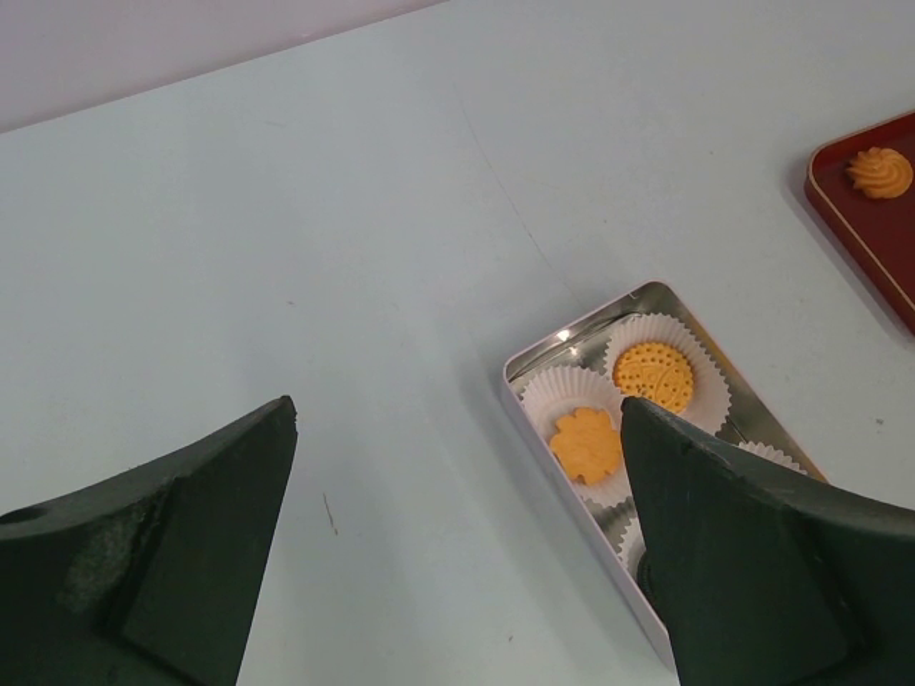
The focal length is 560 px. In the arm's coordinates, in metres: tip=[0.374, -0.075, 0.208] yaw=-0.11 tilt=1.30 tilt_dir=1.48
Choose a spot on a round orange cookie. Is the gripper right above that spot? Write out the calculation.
Round orange cookie: at (652, 370)
Where the gripper would land: (480, 513)
Offset right in the image ~ 0.105 m
Offset up in the image ~ 0.079 m
Image right, in the arm's axes = (cos(yaw), sin(yaw)) = (cos(-0.11), sin(-0.11)) = (0.994, -0.110)
Image up, in the arm's axes = (-sin(yaw), cos(yaw)) = (0.110, 0.994)
Move = offset right * image right + offset up * image up = 0.105 * (0.994, -0.110) + 0.079 * (0.110, 0.994) = (0.113, 0.067) m
Goal = tip + move = (0.374, -0.075) + (0.113, 0.067) = (0.487, -0.008) m
Length of the move = sqrt(0.113**2 + 0.067**2) = 0.131 m
Lined up (within 0.02 m)? 0.131 >= 0.02, so no
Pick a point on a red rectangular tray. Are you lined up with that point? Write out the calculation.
Red rectangular tray: at (875, 229)
Where the gripper would land: (480, 513)
Offset right in the image ~ 0.275 m
Offset up in the image ~ 0.185 m
Image right, in the arm's axes = (cos(yaw), sin(yaw)) = (cos(-0.11), sin(-0.11)) = (0.994, -0.110)
Image up, in the arm's axes = (-sin(yaw), cos(yaw)) = (0.110, 0.994)
Move = offset right * image right + offset up * image up = 0.275 * (0.994, -0.110) + 0.185 * (0.110, 0.994) = (0.294, 0.154) m
Goal = tip + move = (0.374, -0.075) + (0.294, 0.154) = (0.668, 0.079) m
Length of the move = sqrt(0.294**2 + 0.154**2) = 0.332 m
Lined up (within 0.02 m)? 0.332 >= 0.02, so no
